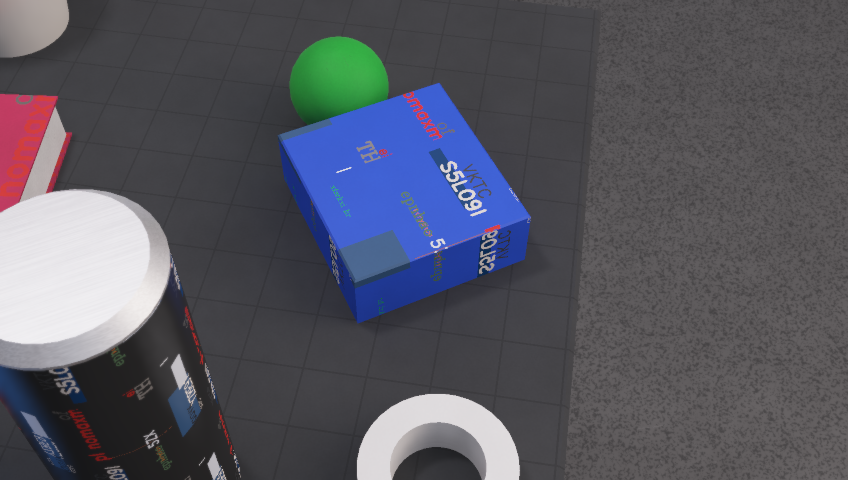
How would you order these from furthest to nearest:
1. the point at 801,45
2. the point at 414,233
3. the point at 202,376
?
1. the point at 801,45
2. the point at 414,233
3. the point at 202,376

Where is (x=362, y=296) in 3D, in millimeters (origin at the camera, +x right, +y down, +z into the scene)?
(-23, 21, 375)

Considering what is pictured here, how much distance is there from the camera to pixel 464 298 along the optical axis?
0.397 meters

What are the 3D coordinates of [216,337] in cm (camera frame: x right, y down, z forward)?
(-7.9, 3.7, 38.5)

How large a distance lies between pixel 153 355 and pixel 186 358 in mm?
19

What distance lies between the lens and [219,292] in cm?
39.7

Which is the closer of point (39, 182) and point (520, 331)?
point (520, 331)

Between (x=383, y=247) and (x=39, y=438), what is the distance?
151 millimetres

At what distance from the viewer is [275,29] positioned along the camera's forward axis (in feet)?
1.614

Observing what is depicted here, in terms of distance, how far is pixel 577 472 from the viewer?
1072 millimetres

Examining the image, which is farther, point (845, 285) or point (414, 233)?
point (845, 285)

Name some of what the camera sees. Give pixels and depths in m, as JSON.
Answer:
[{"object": "box", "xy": [402, 200], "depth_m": 0.389}]

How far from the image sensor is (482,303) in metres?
0.395

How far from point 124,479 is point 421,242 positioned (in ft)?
0.474

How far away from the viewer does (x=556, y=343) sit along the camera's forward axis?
384 mm

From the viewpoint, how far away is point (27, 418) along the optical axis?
25.1 centimetres

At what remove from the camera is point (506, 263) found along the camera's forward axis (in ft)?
1.324

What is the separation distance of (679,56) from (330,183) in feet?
3.853
